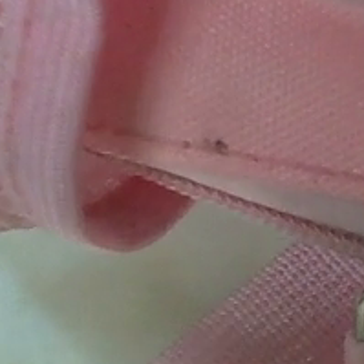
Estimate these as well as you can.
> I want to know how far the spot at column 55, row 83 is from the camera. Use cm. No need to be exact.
Approximately 8 cm.
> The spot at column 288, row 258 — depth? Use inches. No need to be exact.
That's 5 in.
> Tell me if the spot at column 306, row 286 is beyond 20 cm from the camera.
No
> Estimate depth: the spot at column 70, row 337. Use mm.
Somewhere near 124 mm.
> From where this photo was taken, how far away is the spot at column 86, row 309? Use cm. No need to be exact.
Somewhere near 12 cm.
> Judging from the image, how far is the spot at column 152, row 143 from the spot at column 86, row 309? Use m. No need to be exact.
About 0.05 m, straight-line.
